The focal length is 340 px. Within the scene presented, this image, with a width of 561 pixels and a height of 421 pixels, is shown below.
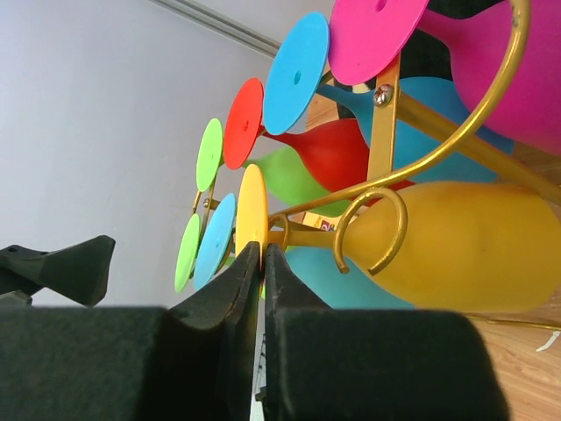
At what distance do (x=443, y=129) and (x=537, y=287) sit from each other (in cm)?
11.5

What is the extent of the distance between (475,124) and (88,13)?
843mm

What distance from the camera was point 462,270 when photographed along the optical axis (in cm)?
17.5

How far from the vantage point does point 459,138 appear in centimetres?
10.0

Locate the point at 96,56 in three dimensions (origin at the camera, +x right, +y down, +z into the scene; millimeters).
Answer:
(-377, -316, 703)

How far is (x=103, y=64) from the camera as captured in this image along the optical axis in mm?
709

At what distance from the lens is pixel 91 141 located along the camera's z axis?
0.690m

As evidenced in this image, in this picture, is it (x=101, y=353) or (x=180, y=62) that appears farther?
(x=180, y=62)

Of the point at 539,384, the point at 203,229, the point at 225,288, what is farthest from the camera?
the point at 539,384

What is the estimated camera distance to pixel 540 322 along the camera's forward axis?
1.152 ft

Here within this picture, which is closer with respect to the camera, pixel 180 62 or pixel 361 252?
pixel 361 252

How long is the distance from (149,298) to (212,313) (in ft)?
2.360

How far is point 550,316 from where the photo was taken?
1.131 ft

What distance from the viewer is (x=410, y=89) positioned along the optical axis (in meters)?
0.227

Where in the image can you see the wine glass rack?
(382,140)

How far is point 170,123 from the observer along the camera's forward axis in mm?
768

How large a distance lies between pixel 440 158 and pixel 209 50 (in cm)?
83.6

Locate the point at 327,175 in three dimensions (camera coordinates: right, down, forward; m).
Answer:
(0.044, -0.029, 0.306)
